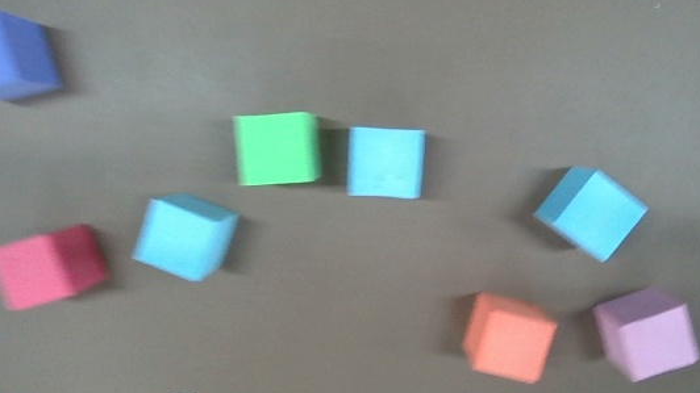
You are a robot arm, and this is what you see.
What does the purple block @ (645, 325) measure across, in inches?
3.4
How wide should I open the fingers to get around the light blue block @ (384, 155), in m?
0.064
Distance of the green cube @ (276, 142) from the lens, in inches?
17.3
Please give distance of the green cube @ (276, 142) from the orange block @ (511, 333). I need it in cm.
27.5
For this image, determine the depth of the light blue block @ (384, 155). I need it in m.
0.446
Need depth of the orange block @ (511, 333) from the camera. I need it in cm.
47.6
